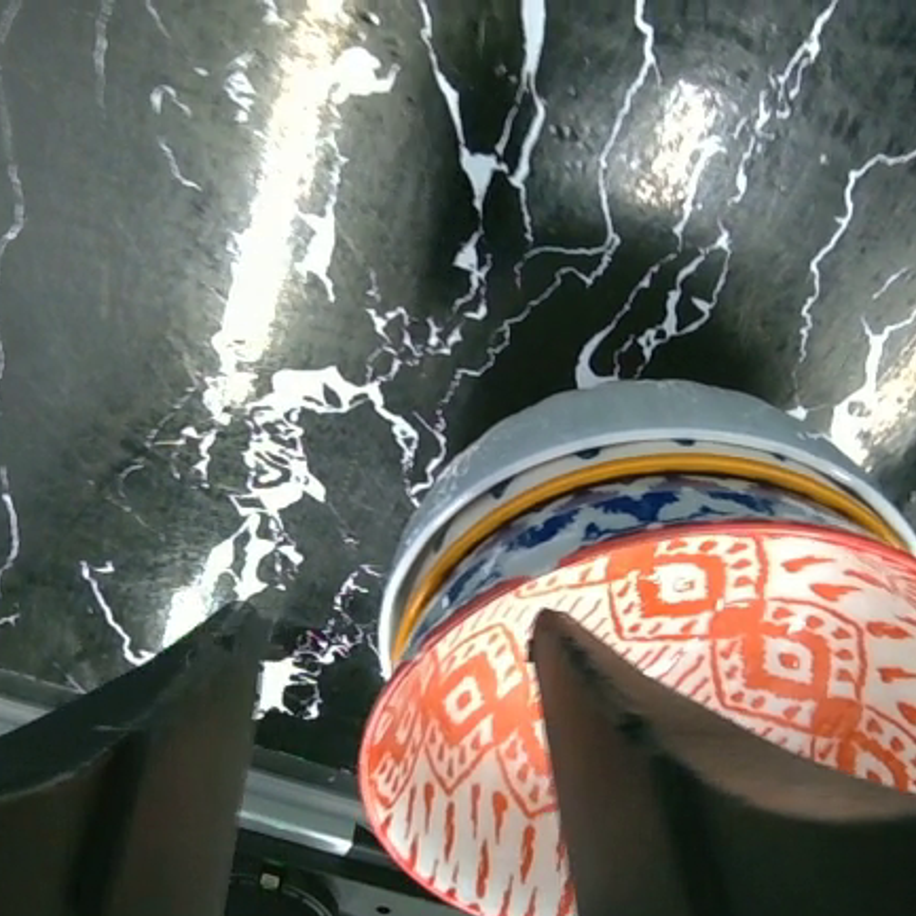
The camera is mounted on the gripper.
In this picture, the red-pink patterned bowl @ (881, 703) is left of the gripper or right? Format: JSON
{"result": "right"}
